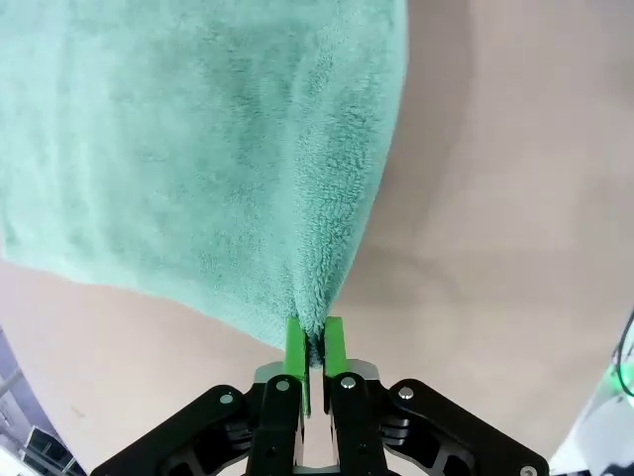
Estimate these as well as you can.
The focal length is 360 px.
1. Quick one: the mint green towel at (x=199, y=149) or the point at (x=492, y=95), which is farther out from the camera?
the mint green towel at (x=199, y=149)
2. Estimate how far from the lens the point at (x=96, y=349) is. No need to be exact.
265 millimetres
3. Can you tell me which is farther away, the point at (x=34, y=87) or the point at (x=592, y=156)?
the point at (x=34, y=87)
